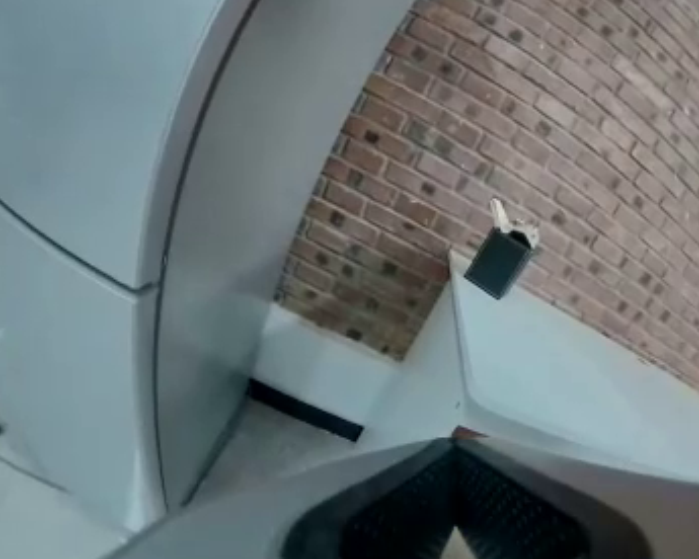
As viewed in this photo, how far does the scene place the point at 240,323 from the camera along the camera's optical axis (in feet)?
2.207

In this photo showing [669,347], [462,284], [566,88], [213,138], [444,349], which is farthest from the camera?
[669,347]

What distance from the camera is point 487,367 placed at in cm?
29.9

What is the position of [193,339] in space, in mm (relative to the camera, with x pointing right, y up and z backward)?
(-231, -84, -450)

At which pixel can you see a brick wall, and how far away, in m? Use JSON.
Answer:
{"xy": [598, 126], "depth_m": 0.586}

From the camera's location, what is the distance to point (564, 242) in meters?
0.707

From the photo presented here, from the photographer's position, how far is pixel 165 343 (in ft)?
1.202

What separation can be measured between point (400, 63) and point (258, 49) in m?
0.570

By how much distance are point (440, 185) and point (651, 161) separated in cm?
63.7

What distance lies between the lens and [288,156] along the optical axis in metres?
0.502

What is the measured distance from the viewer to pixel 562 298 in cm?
75.5

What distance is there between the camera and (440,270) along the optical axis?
823 millimetres

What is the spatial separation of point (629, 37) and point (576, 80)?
0.769ft

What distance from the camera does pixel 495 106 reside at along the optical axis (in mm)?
653

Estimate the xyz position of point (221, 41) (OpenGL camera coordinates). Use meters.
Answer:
(-0.111, 0.183, -0.213)

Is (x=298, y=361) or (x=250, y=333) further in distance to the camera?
(x=298, y=361)

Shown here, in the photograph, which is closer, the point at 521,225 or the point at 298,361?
the point at 521,225

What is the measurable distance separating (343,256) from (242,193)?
48.4cm

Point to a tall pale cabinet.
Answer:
(53, 86)
